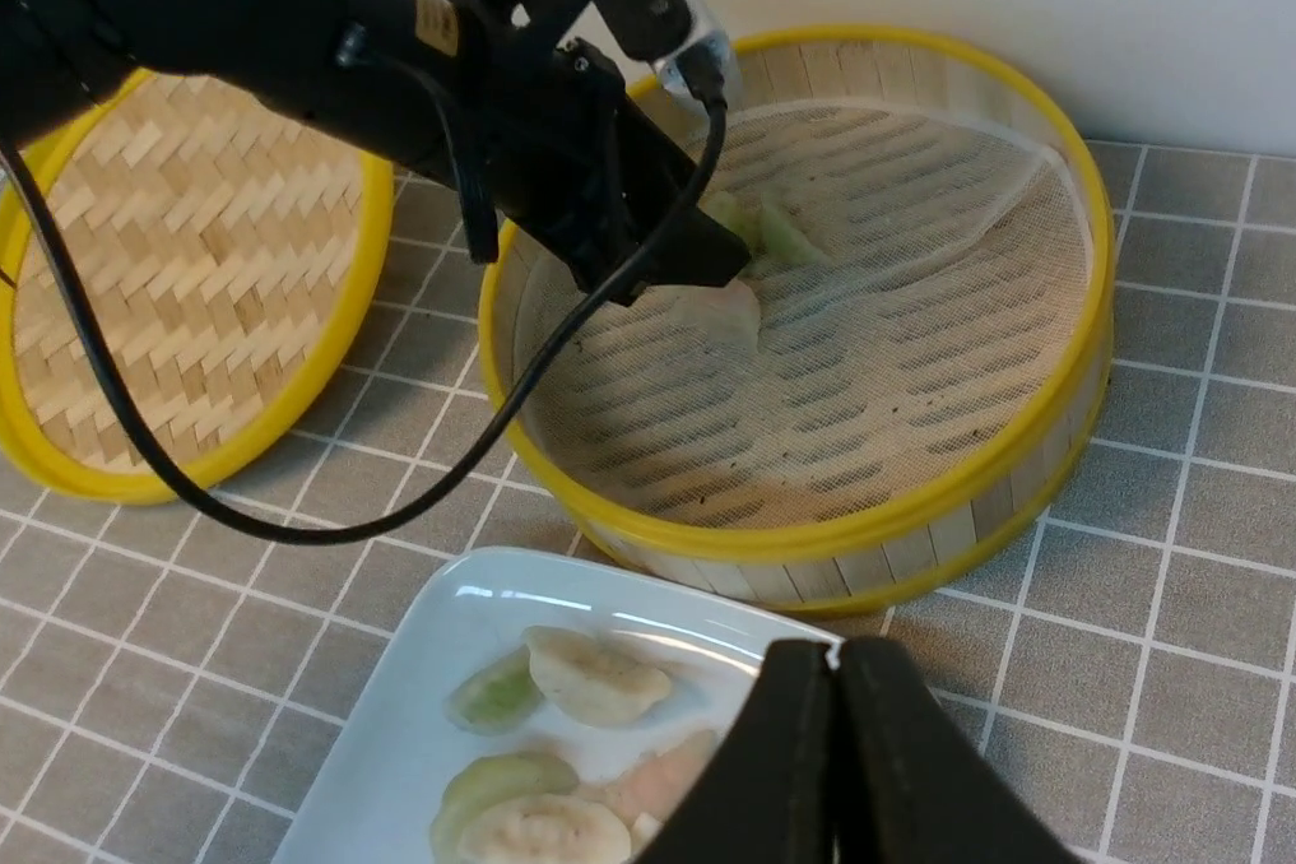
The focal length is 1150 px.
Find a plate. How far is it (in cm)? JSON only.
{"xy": [505, 591], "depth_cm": 47.3}
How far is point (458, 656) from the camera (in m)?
0.471
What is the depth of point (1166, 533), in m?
0.447
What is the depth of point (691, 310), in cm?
50.9
